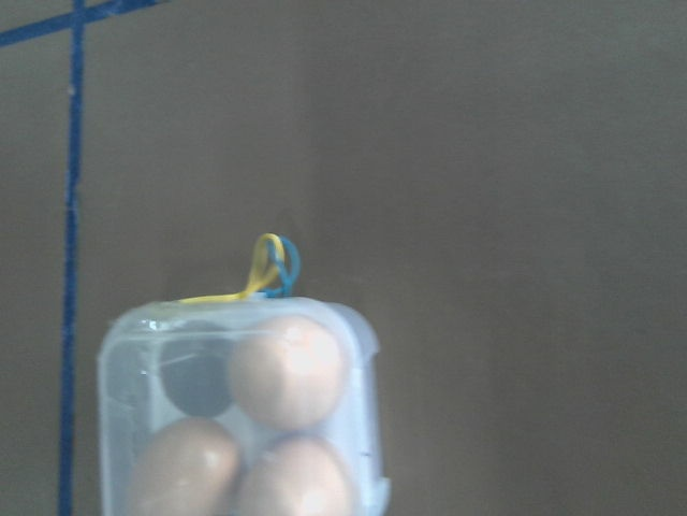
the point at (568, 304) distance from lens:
7.8 in
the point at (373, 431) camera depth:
8.6 in
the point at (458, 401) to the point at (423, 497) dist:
1.7 in
